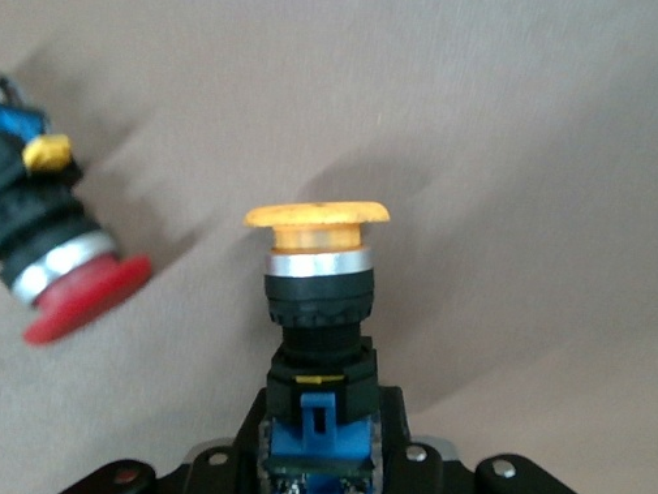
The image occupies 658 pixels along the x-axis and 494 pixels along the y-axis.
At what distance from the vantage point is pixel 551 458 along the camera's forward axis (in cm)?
17.3

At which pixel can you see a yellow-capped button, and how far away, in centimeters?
(318, 295), 11.9 centimeters

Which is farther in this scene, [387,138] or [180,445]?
[180,445]

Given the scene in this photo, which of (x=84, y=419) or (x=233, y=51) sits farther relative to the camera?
(x=84, y=419)

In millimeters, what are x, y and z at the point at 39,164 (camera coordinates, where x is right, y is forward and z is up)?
(-78, 140, 22)

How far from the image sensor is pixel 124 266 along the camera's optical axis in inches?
5.82

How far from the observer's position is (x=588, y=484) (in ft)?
0.571

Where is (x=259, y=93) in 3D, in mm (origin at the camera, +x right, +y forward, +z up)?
(-22, 159, 48)

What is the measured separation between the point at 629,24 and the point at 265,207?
0.127 metres

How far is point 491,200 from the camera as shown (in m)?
0.159

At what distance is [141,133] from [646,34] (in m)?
0.162

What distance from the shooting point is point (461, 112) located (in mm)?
155

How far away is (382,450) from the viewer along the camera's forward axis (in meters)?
0.123

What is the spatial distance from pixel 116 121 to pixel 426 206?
102 mm

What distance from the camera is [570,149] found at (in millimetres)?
155

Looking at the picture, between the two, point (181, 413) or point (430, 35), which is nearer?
point (430, 35)

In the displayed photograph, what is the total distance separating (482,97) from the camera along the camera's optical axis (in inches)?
6.06

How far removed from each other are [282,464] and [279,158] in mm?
90
